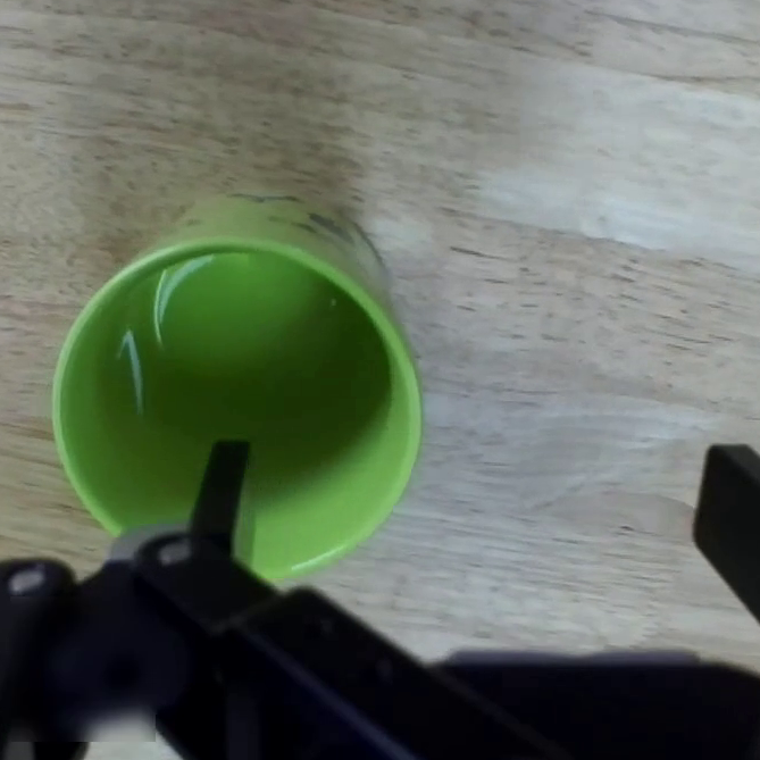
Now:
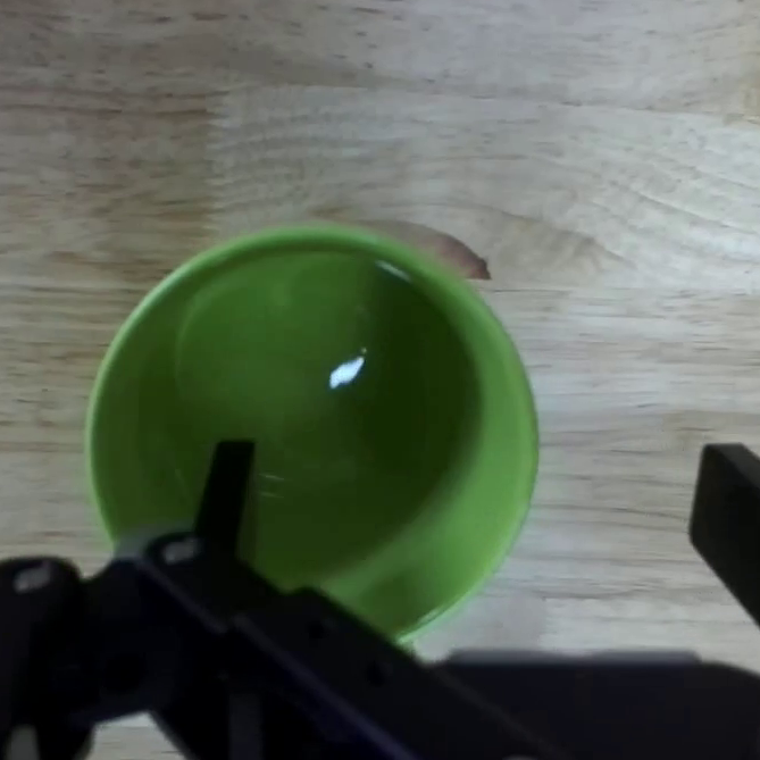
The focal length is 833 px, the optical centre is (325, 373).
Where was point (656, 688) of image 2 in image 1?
on the gripper
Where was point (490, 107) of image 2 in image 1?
[757, 426]
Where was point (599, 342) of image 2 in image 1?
out of view
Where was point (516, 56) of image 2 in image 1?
out of view
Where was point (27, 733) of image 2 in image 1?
on the gripper
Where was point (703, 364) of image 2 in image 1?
out of view
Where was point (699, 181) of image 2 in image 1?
out of view
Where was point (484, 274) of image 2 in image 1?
hidden
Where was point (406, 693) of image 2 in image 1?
on the gripper
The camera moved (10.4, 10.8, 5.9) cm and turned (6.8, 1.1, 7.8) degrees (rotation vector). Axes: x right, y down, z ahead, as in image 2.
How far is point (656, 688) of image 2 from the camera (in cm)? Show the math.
Match in image 1: it moves with the camera, so can't triangulate
Depth by eye ≈ 9.2 cm
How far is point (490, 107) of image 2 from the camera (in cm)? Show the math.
Match in image 1: (757, 426)
Lens distortion: small
Corrected for the turn = (757, 426) rotated by (-6.8, -1.1, -7.8) degrees = (751, 467)
Parallax in y = 467 − 107 = 360 px
Pixels from centre = 467 − 373 = 94 px
Depth = (focal length × move down − pixels from centre × move ahead) / parallax = (833 × 10.8 − 94 × 5.9) / 360 = (8996.4 − 554.6) / 360 = 8441.8 / 360 = 23.4 cm
